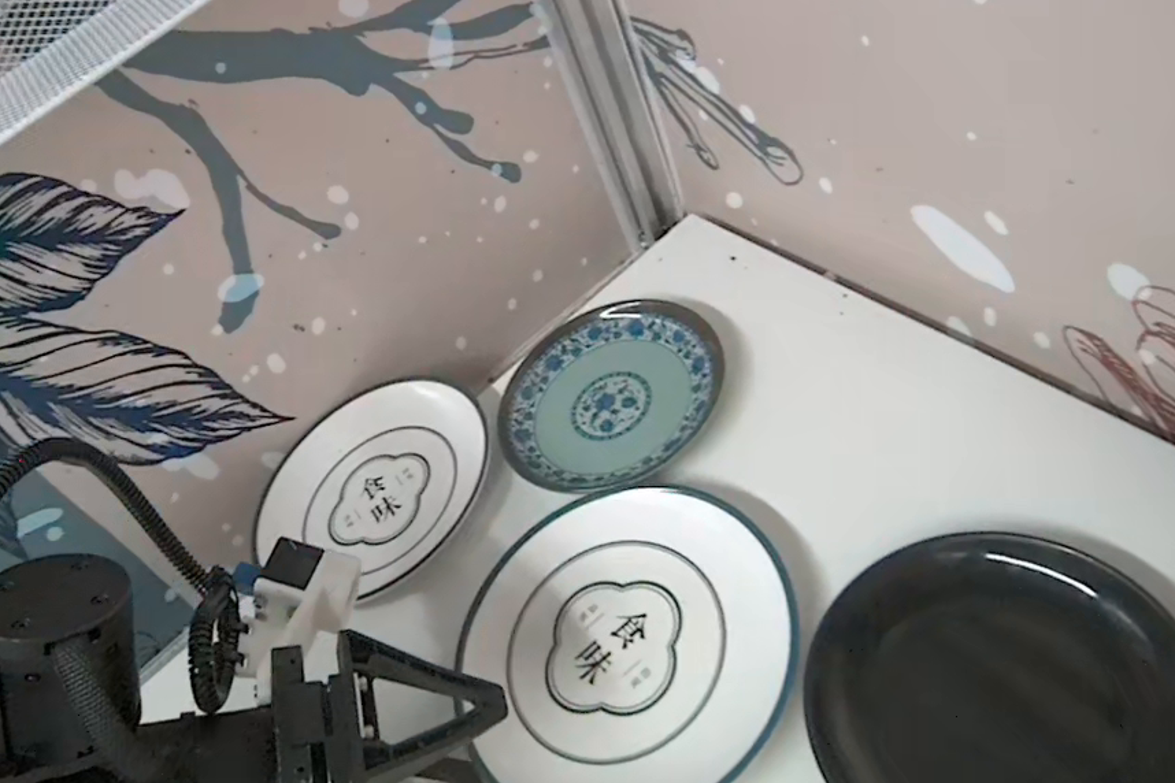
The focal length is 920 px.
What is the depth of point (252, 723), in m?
0.385
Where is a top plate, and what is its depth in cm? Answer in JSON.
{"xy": [373, 488], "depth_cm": 63.7}
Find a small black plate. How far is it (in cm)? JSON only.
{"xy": [1011, 698], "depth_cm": 38.7}
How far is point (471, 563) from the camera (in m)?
0.562
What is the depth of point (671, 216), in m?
0.734
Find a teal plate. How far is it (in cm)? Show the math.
Location: (610, 396)
Edges: (520, 475), (700, 318)
Size in pixels = √((700 − 520)² + (475 − 318)²) = 239 px
Real size ≈ 15.0 cm
Distance from the camera = focal length × real size ÷ size in pixels = 920 × 15.0 ÷ 239 = 57.7 cm
